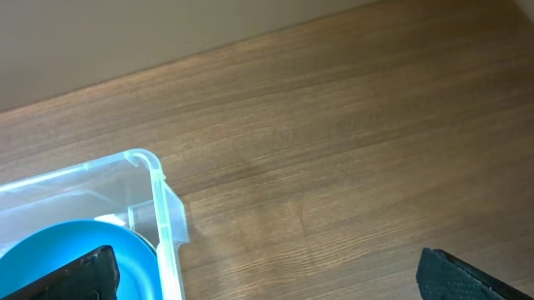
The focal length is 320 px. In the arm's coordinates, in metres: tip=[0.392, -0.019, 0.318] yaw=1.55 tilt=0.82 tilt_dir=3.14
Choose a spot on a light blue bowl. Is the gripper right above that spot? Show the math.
Light blue bowl: at (66, 240)
Spot straight below the gripper: (280, 274)
Gap right in the image ~ -0.253 m
Gap up in the image ~ 0.034 m
Image right, in the arm's axes = (cos(yaw), sin(yaw)) = (cos(1.55), sin(1.55)) = (0.021, 1.000)
Image up, in the arm's axes = (-sin(yaw), cos(yaw)) = (-1.000, 0.021)
Move = gap right * image right + gap up * image up = -0.253 * (0.021, 1.000) + 0.034 * (-1.000, 0.021) = (-0.039, -0.252) m
Target = tip + move = (0.392, -0.019) + (-0.039, -0.252) = (0.353, -0.271) m
Length of the move = sqrt((-0.039)**2 + (-0.252)**2) = 0.255 m
Lined up (within 0.02 m)? 0.255 >= 0.02, so no
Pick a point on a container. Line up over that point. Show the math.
Container: at (110, 190)
Spot straight below the gripper: (280, 274)
Gap right in the image ~ -0.200 m
Gap up in the image ~ 0.090 m
Image right, in the arm's axes = (cos(yaw), sin(yaw)) = (cos(1.55), sin(1.55)) = (0.021, 1.000)
Image up, in the arm's axes = (-sin(yaw), cos(yaw)) = (-1.000, 0.021)
Move = gap right * image right + gap up * image up = -0.200 * (0.021, 1.000) + 0.090 * (-1.000, 0.021) = (-0.094, -0.198) m
Target = tip + move = (0.392, -0.019) + (-0.094, -0.198) = (0.298, -0.217) m
Length of the move = sqrt((-0.094)**2 + (-0.198)**2) = 0.219 m
Lined up before the move (within 0.02 m)? 0.219 >= 0.02, so no
